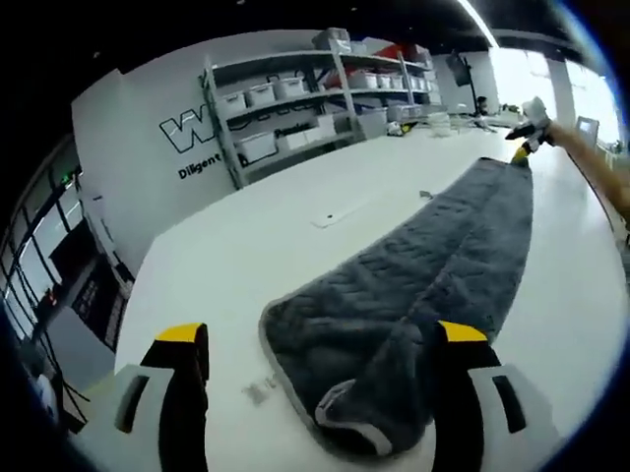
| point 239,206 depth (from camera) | 24.5 inches. |
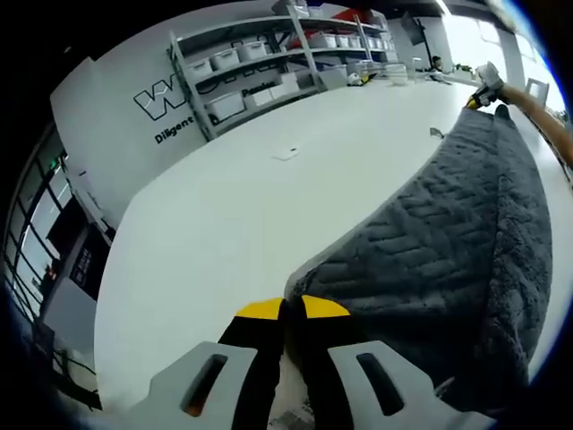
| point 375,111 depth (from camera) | 16.1 inches. |
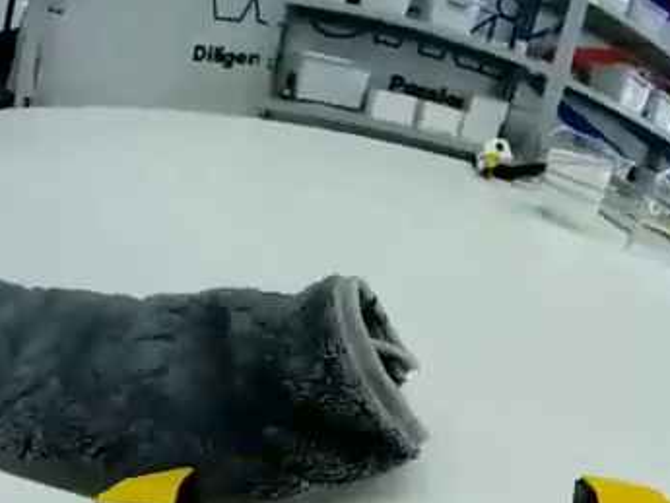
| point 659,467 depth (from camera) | 6.2 inches. |
